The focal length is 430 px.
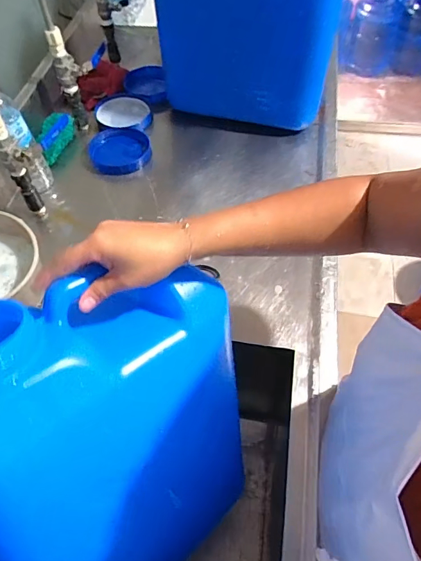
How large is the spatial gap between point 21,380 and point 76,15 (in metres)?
0.99

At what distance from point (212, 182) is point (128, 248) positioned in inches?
18.03

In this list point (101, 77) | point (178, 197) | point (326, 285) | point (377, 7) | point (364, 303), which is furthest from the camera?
point (377, 7)

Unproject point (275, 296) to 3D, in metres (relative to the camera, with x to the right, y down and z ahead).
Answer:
(0.102, 0.026, 0.671)

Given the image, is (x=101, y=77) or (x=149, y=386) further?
(x=101, y=77)

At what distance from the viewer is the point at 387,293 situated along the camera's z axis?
4.932 feet

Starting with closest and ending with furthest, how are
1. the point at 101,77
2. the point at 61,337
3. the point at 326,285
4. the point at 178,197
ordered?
the point at 61,337 → the point at 326,285 → the point at 178,197 → the point at 101,77

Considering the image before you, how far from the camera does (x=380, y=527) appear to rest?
0.25m

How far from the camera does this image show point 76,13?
39.95 inches

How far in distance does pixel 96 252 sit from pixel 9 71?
2.229ft

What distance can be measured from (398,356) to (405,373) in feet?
0.05

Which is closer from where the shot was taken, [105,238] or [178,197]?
[105,238]

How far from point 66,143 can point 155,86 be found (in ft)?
0.84

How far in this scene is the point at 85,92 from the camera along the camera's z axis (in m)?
0.99

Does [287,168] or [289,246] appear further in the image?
[287,168]

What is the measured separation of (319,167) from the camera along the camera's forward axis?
0.81 meters

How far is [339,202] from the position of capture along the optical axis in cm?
43.8

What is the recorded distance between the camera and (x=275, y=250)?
17.66 inches

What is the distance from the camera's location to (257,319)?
2.172 feet

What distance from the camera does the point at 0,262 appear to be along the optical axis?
0.63m

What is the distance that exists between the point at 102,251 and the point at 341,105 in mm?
2356

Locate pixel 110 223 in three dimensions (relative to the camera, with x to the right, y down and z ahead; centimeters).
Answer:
(-9.7, -5.5, 41.2)

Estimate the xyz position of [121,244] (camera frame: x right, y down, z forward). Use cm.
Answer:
(-8.3, -3.4, 40.0)
